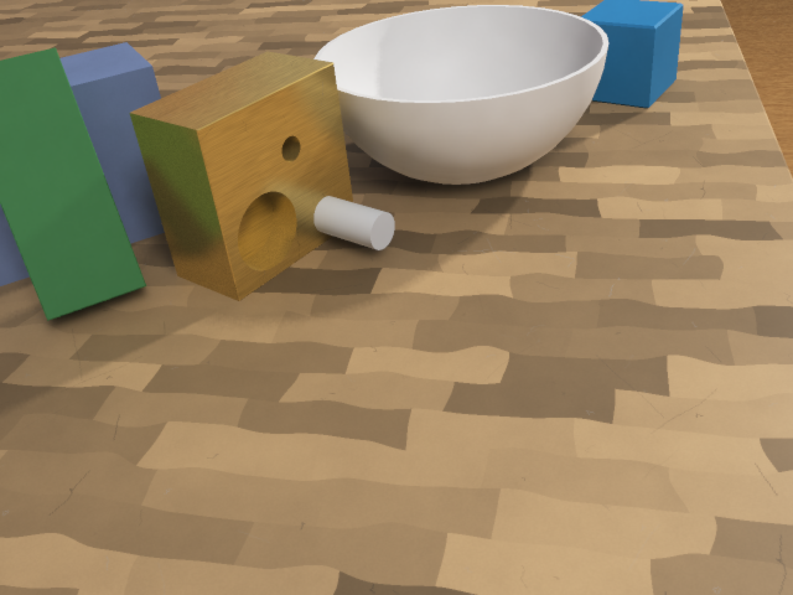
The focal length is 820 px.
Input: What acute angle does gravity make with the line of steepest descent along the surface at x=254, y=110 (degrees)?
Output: 1
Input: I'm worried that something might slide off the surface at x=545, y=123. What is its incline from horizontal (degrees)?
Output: 71
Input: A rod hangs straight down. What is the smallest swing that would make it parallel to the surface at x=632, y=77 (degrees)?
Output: 0
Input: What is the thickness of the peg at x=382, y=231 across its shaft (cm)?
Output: 2.0
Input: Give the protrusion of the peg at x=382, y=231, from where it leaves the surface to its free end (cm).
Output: 3.9
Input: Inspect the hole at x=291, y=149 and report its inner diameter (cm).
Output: 1.3
